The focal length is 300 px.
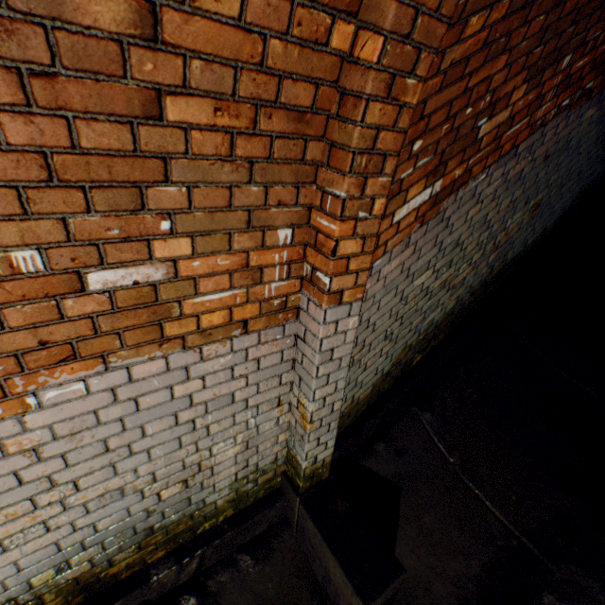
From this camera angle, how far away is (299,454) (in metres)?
2.11

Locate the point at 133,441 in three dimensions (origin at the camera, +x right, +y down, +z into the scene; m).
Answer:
(-0.83, 0.69, 1.49)

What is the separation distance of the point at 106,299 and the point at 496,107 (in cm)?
240

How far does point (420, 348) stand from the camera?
2803 mm

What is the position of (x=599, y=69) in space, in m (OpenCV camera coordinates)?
(2.38, -1.86, 2.42)

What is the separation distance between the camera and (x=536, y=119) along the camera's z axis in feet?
7.29

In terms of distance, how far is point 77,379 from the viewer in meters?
1.21

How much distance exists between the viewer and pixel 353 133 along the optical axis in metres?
1.12

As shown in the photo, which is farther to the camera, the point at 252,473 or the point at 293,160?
the point at 252,473

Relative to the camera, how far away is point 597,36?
216cm

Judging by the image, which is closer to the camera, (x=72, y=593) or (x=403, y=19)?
(x=403, y=19)

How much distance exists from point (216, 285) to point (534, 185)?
9.70 feet

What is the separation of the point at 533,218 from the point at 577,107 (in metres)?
0.92

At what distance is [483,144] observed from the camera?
199 cm

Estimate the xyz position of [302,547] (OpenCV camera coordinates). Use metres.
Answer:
(0.00, 1.91, 2.35)

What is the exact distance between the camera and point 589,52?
2209 millimetres

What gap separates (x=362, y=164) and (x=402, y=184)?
625mm

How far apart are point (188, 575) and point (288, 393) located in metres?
1.43

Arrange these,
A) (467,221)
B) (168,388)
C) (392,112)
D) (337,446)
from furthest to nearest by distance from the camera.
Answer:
(337,446) → (467,221) → (168,388) → (392,112)

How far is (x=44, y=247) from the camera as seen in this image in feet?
3.11

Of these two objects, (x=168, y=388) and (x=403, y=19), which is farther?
(x=168, y=388)

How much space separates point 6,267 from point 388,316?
81.7 inches

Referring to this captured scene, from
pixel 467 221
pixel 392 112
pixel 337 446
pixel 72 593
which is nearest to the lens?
pixel 392 112
